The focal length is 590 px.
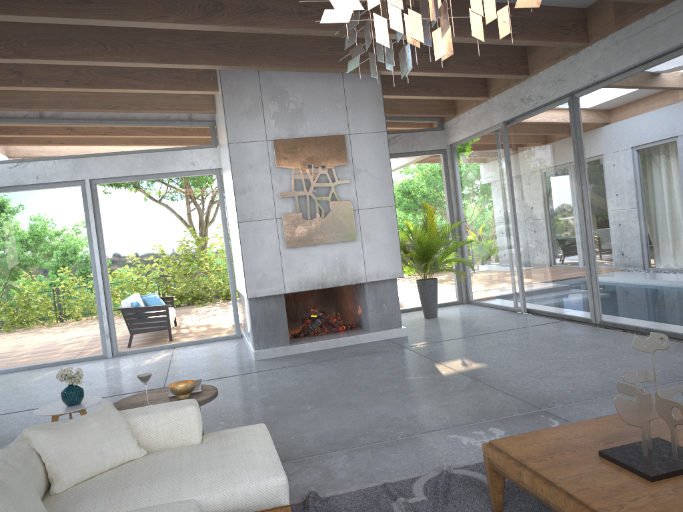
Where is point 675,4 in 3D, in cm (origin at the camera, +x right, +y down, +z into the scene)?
(294, -222, 521)

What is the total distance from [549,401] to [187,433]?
8.54 ft

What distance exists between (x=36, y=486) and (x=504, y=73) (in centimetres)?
669

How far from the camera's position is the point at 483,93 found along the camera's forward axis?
27.9 feet

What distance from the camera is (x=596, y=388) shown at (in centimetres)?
455

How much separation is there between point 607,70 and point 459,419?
4124 millimetres

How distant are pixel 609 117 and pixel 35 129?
25.3 ft

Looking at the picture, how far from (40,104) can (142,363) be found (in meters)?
3.83

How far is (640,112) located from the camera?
597 cm

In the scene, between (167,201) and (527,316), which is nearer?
(527,316)

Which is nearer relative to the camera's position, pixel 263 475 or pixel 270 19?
pixel 263 475

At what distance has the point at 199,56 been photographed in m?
6.53

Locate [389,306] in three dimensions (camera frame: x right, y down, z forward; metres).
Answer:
(0.63, 0.67, 7.83)

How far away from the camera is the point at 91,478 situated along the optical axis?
301cm

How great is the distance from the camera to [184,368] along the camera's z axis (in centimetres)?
733

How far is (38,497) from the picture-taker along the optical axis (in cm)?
236

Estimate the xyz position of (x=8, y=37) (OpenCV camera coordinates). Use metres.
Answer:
(-3.42, -2.25, 6.08)

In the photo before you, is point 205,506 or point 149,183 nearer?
point 205,506

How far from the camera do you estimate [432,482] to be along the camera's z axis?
320 cm

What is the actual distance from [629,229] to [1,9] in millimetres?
6360

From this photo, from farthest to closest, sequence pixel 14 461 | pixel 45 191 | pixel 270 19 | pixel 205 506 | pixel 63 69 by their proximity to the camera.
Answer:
pixel 45 191 → pixel 63 69 → pixel 270 19 → pixel 205 506 → pixel 14 461

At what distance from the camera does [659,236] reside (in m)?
5.92

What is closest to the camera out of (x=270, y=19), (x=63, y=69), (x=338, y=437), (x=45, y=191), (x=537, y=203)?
(x=338, y=437)
